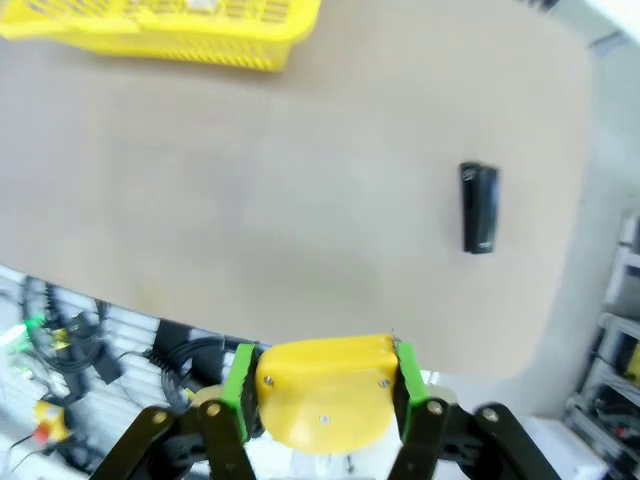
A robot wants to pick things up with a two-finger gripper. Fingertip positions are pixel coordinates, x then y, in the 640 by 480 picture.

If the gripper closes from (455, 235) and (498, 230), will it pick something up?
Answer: Yes

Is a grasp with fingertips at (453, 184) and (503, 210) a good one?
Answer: Yes

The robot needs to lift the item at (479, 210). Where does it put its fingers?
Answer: [[454, 212], [501, 209]]

